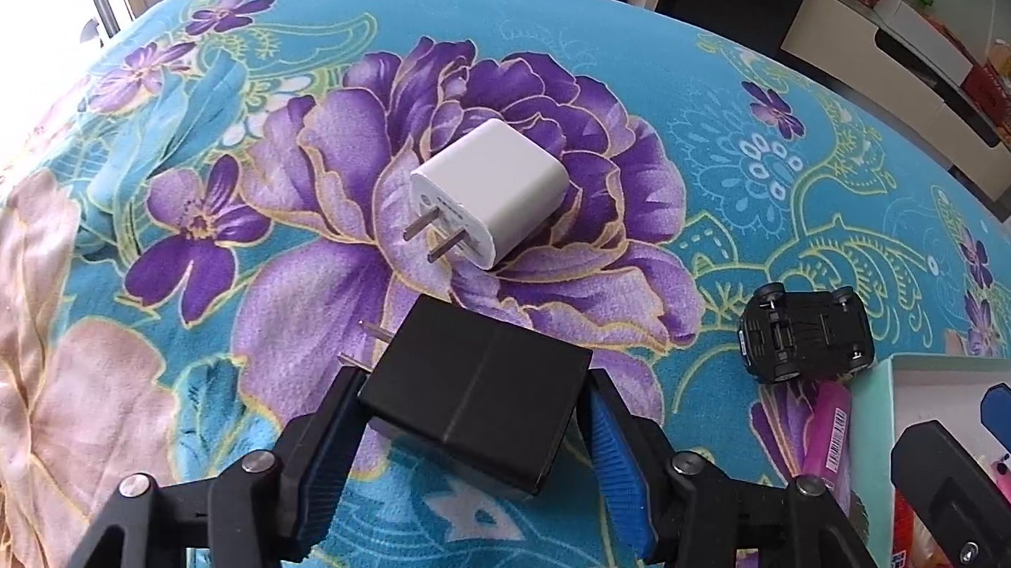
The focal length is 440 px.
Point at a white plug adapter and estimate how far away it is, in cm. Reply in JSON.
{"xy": [494, 184], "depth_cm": 14.9}
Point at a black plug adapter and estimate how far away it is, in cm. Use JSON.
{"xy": [486, 389], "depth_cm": 10.6}
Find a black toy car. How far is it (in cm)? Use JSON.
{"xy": [815, 334], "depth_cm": 12.7}
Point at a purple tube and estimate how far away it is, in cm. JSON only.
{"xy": [827, 432], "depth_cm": 12.0}
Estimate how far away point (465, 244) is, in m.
0.16
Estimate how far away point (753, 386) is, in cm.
13.9
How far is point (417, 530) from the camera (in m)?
0.11
